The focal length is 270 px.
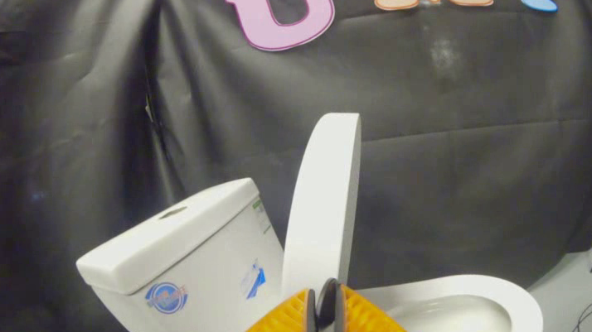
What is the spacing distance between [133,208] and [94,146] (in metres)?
0.193

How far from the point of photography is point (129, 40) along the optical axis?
587 mm

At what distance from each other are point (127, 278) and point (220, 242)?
0.535 feet

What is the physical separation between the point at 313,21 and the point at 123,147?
0.620 meters

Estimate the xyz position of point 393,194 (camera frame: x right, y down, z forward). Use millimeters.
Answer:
(266, 86, 707)

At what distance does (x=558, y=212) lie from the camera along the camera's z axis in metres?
0.537

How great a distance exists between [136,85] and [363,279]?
96.9cm

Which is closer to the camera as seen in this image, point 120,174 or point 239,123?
point 120,174

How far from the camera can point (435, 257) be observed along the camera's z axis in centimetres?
70.5

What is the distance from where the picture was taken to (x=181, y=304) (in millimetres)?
250

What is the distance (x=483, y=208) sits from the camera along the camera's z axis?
0.627 metres

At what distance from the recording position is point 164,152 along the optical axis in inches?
27.20

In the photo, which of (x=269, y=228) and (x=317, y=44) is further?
(x=317, y=44)

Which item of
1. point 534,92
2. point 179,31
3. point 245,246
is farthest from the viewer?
point 179,31

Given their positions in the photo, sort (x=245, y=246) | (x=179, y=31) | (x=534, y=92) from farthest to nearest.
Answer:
(x=179, y=31), (x=534, y=92), (x=245, y=246)

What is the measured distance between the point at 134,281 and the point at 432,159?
699mm

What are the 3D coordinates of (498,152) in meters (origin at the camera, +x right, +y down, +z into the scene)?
(0.538, -0.055, 0.583)

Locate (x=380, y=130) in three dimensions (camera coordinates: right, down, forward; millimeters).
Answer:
(219, -110, 680)

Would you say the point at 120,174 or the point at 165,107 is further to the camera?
the point at 165,107

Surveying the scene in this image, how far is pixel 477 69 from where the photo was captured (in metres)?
0.556

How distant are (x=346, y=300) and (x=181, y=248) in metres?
0.231

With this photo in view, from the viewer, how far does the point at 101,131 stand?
51.7cm

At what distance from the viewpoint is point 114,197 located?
0.516 m
